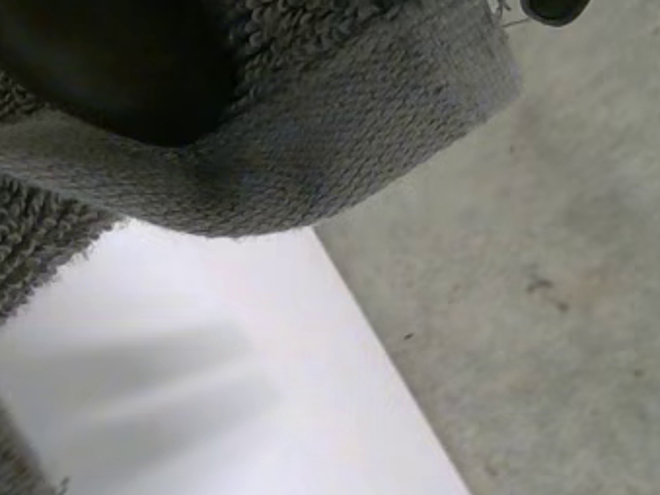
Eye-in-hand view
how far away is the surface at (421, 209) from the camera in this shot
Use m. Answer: about 0.511 m
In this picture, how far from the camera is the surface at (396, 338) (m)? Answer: about 0.520 m
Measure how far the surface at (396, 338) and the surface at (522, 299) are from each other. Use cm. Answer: about 8.5 cm
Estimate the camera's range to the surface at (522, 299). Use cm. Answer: about 49.1 cm
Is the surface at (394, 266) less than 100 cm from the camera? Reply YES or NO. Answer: YES
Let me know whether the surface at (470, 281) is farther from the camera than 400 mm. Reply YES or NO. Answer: YES
